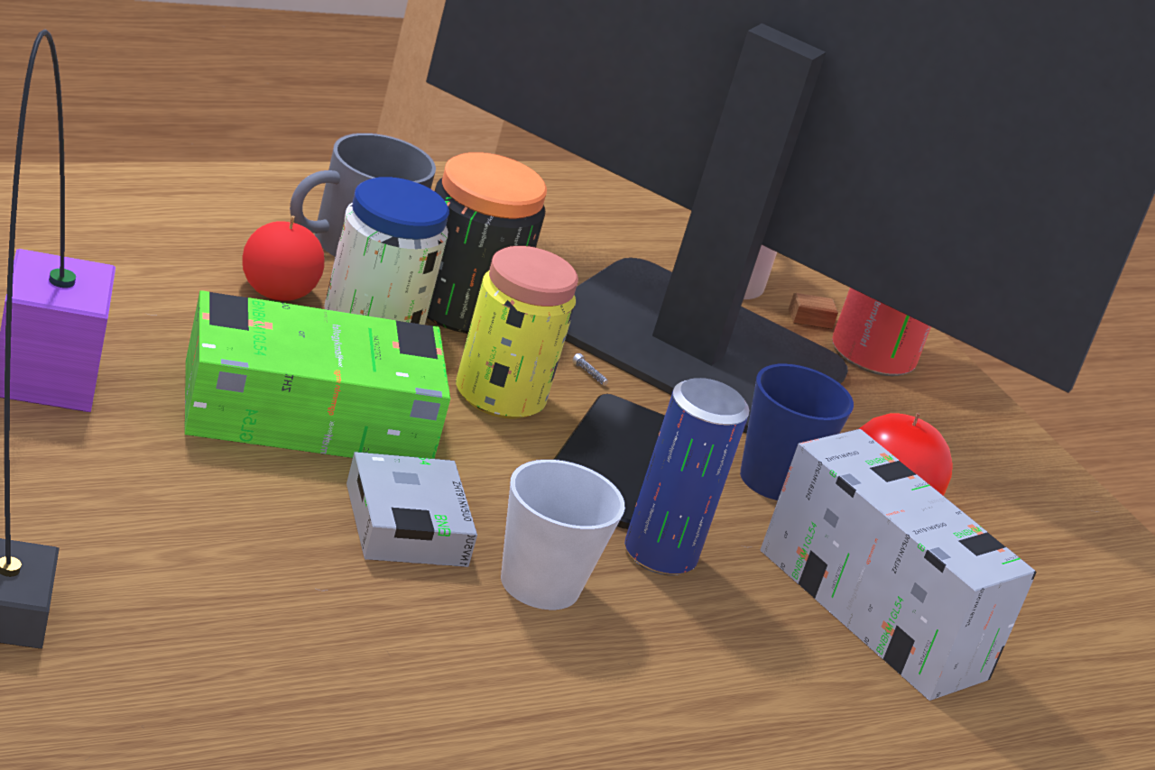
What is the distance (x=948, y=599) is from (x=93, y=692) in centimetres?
55.8

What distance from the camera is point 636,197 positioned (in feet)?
7.09

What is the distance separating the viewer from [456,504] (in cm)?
161.8

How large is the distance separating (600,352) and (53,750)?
26.00 inches

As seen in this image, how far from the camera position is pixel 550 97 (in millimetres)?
1927

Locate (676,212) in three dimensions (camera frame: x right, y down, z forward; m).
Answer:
(0.088, -0.155, 2.155)

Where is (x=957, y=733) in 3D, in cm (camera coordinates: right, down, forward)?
(25.1, 23.0, 159.0)

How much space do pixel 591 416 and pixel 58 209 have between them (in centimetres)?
45.2

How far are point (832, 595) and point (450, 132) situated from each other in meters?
1.92

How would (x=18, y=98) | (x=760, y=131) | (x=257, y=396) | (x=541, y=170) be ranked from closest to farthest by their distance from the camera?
(x=257, y=396) < (x=760, y=131) < (x=541, y=170) < (x=18, y=98)

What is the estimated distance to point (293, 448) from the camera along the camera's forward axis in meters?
1.67

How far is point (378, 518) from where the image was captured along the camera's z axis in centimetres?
158.1

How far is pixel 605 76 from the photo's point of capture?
189.6cm

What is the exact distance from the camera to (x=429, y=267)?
1.80 metres

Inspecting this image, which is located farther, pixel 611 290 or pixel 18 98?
pixel 18 98

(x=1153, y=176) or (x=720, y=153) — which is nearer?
(x=1153, y=176)

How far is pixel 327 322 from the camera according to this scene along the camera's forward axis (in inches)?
67.44
